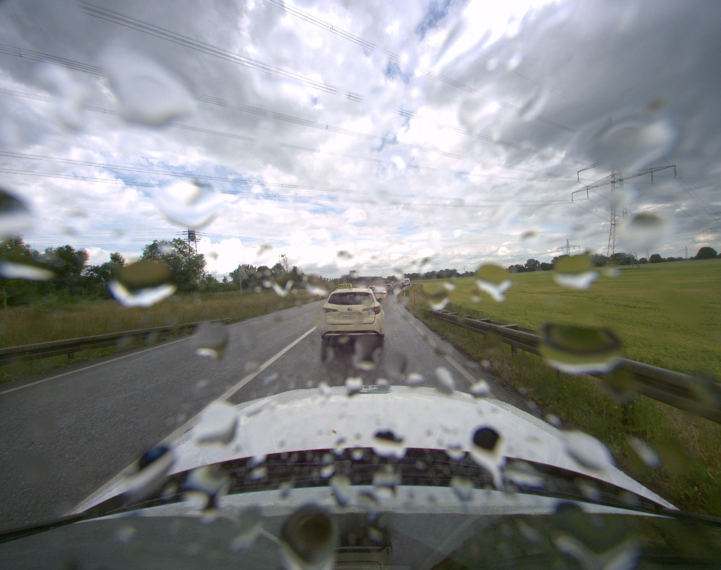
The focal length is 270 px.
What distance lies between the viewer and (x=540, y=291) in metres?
34.0

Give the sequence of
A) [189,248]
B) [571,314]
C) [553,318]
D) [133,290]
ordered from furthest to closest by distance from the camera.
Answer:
[189,248], [133,290], [571,314], [553,318]

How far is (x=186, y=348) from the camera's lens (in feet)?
23.1

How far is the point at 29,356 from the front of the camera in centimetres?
522

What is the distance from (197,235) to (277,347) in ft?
268

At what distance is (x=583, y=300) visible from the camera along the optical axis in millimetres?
20620

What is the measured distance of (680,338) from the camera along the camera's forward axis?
29.5 feet

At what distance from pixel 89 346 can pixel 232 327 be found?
4.19 metres

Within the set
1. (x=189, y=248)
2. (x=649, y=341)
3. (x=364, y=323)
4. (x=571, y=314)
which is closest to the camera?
(x=364, y=323)

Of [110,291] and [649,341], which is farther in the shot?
[110,291]

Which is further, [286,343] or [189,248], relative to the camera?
[189,248]

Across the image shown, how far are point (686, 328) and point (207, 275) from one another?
226 ft

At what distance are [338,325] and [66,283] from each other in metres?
52.2

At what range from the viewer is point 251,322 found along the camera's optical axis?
11.6 metres

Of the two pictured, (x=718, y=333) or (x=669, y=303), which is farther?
(x=669, y=303)

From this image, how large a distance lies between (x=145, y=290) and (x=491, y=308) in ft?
216

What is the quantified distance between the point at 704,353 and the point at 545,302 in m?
15.0

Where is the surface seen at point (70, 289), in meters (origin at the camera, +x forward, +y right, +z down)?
(40.47, -44.26, 0.95)

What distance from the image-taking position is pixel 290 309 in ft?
58.6

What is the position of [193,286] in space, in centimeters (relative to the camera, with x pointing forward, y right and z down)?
(5840, -3718, 59)

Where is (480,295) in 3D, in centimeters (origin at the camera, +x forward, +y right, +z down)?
(3205, 1364, 145)

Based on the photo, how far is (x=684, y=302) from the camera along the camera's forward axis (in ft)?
53.9

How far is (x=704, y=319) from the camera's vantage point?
11.6m
